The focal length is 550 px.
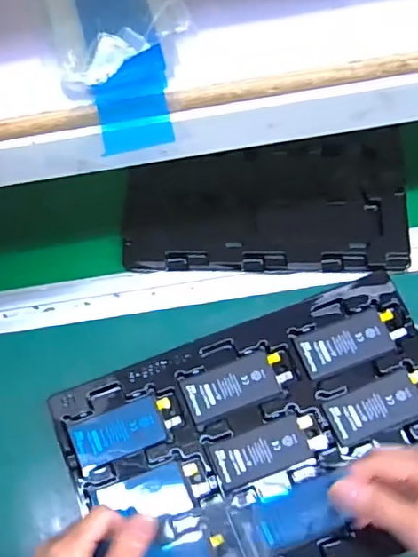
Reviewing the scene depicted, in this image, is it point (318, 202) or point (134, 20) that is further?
point (318, 202)

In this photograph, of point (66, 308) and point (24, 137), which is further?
point (66, 308)

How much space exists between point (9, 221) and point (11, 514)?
395 millimetres

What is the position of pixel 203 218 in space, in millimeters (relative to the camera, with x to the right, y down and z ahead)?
(-7, -57, 568)

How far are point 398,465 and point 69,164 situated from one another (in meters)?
0.295

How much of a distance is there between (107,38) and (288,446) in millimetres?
336

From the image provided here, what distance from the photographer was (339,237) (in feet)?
1.844

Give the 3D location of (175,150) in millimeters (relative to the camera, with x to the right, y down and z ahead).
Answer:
(-24, -84, 387)

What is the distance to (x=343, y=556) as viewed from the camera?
429 millimetres

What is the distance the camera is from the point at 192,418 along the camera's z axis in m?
0.472

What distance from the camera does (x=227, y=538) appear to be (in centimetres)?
43.4

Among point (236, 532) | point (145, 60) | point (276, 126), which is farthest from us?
point (236, 532)

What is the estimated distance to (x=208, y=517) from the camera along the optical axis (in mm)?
441

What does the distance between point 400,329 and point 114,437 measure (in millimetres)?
276

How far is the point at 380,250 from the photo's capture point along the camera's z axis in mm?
548

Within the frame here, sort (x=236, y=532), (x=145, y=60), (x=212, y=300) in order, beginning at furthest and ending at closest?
(x=212, y=300) → (x=236, y=532) → (x=145, y=60)

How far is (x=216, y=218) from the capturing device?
1.864ft

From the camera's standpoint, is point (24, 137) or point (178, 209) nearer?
point (24, 137)

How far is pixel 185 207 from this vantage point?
57.0 cm

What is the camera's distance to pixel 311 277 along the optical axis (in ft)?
1.786

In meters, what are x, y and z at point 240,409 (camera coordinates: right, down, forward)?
(0.028, 0.117, 0.478)

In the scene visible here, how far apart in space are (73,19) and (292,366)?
31.7 centimetres

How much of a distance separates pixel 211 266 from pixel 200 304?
1.56 inches
